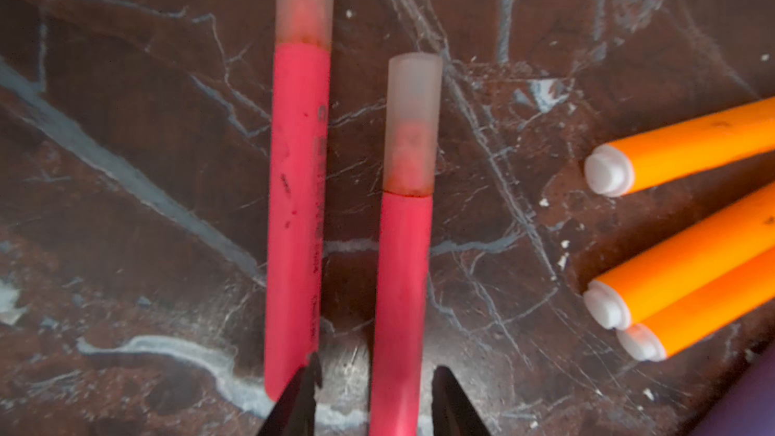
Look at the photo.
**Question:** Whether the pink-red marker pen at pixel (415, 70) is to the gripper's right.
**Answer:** yes

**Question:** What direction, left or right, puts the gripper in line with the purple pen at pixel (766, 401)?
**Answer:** Right, no doubt.

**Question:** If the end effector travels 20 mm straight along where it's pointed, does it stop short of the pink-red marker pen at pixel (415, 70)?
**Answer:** yes

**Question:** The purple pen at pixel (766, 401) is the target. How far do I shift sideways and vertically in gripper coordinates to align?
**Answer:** Move 0.135 m right and 0.027 m down.

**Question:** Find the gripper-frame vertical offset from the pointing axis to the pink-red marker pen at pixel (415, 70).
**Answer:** You'd move 0.071 m up.

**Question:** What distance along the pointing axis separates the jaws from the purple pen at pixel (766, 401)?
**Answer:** Estimated 0.014 m.

